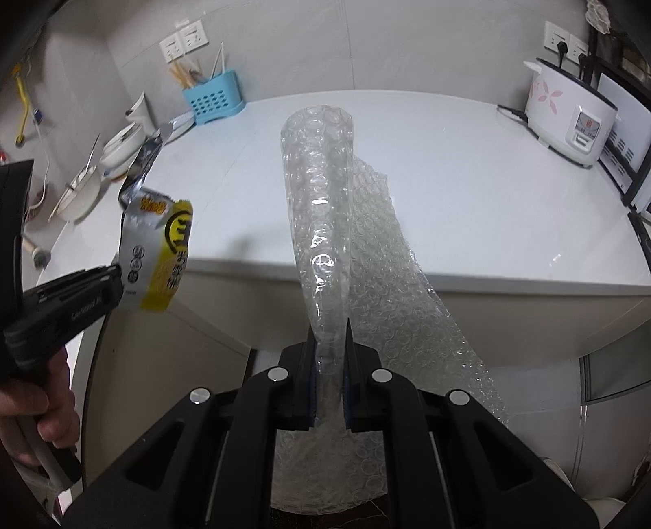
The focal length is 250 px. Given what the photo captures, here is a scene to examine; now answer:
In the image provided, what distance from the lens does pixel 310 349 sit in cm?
9.4

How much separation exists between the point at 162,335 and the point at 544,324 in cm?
88.2

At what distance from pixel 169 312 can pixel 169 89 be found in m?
0.72

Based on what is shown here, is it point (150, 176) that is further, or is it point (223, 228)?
point (150, 176)

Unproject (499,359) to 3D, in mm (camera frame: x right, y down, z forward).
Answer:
(559, 311, 656)

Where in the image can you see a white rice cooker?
(570, 118)

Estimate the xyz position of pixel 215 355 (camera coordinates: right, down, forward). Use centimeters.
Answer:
(-39.3, 30.1, 74.8)

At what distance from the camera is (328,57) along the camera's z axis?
478mm

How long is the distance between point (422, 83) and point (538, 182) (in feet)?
1.32

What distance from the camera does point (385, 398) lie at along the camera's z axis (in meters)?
0.07

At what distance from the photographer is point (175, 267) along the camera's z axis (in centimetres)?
18.8

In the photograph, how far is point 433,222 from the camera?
28.8cm

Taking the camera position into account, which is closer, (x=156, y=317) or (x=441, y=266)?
(x=441, y=266)

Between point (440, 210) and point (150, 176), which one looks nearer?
point (440, 210)

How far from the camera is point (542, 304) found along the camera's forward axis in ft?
0.97

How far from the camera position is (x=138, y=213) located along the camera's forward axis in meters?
0.15

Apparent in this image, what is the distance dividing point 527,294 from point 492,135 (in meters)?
0.35

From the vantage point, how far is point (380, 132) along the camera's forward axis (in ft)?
1.36
